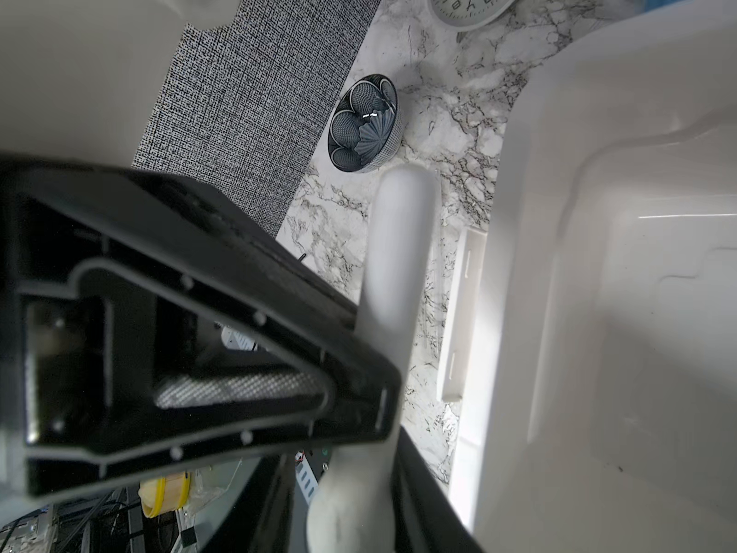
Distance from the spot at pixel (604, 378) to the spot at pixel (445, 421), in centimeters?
Approximately 14.2cm.
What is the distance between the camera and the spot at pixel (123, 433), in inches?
Approximately 2.6in.
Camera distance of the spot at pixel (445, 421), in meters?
Approximately 0.331m.
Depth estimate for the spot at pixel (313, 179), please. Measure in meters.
Approximately 0.524m.
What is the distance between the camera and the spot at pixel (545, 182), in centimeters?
Approximately 15.5cm.
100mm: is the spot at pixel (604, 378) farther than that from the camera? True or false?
True.
